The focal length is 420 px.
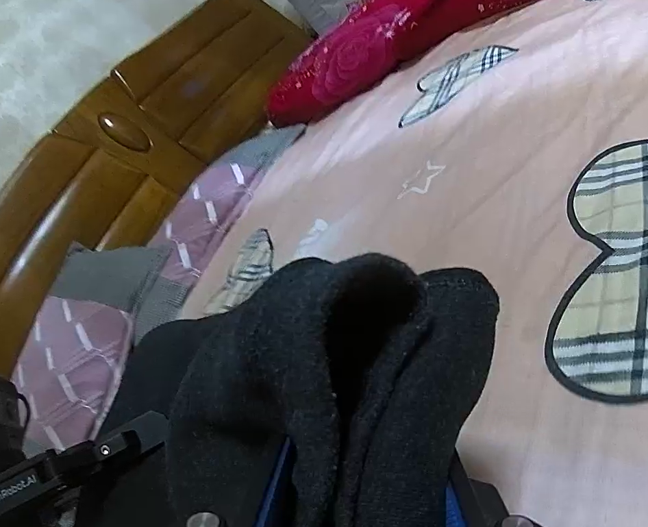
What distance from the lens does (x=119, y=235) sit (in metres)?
1.047

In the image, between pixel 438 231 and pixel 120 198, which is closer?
pixel 438 231

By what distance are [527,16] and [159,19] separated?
133.5 centimetres

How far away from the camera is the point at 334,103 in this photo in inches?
35.16

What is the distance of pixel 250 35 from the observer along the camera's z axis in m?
1.468

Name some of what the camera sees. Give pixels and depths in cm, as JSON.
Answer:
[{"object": "pants", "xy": [347, 406], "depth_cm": 10.1}, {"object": "wooden headboard", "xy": [87, 173], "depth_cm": 103.2}]

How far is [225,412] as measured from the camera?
0.134 m

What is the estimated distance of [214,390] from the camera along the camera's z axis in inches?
5.38

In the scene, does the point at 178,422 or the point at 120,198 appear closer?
the point at 178,422

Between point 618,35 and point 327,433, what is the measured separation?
0.521 m

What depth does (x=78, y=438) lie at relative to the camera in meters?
0.666

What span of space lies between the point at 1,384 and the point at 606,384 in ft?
1.228

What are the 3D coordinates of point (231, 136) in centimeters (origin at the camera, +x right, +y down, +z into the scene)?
(-30.5, -42.2, 132.0)

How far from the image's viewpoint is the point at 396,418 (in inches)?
3.79

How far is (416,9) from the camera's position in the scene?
0.704m

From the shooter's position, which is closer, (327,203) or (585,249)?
(585,249)

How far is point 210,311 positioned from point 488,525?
0.619 m

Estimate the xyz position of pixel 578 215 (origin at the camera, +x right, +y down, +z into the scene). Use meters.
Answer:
(0.173, -0.040, 0.252)
